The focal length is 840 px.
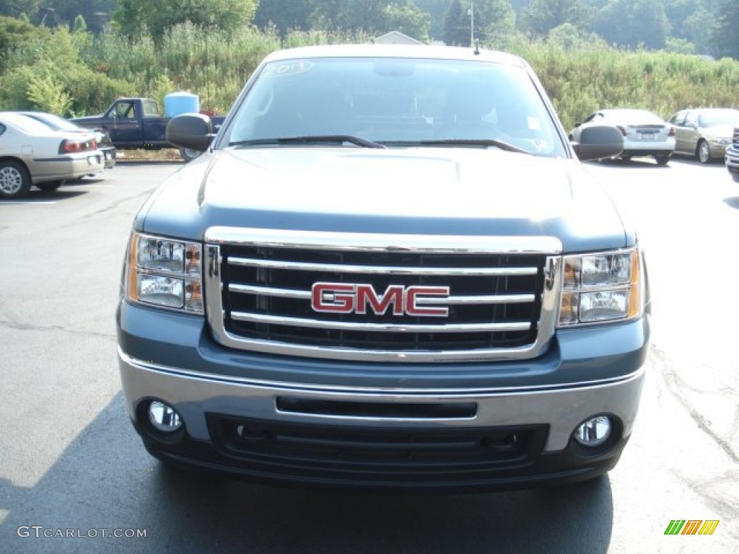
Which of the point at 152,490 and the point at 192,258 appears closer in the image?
the point at 192,258

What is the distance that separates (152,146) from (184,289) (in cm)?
2064

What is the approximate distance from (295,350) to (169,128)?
2609 mm

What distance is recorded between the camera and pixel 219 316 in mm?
2939

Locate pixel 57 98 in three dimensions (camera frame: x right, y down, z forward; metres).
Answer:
(-10.15, -5.81, 27.45)

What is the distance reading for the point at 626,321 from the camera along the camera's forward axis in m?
3.04

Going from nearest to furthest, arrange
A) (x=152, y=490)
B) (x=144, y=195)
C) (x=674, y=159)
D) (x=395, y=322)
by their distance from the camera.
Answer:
(x=395, y=322)
(x=152, y=490)
(x=144, y=195)
(x=674, y=159)

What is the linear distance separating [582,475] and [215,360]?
4.54 feet

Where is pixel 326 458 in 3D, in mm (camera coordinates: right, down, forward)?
(-147, 620, 2883)

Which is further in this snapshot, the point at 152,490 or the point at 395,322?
the point at 152,490

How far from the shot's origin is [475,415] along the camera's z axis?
279cm

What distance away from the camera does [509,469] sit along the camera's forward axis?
2.90 metres

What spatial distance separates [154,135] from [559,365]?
21.0m

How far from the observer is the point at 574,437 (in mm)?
2938

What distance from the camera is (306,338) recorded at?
2.92m

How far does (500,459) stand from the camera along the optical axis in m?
2.90

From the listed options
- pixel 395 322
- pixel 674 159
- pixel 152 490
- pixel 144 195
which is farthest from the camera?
pixel 674 159

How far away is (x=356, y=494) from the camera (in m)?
3.48

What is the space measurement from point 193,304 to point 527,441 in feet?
4.14

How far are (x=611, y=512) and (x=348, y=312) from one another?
4.81ft

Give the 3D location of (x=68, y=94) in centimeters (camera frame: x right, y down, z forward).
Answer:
(-1027, -621, 2878)

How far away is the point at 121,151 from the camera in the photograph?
24.2 metres
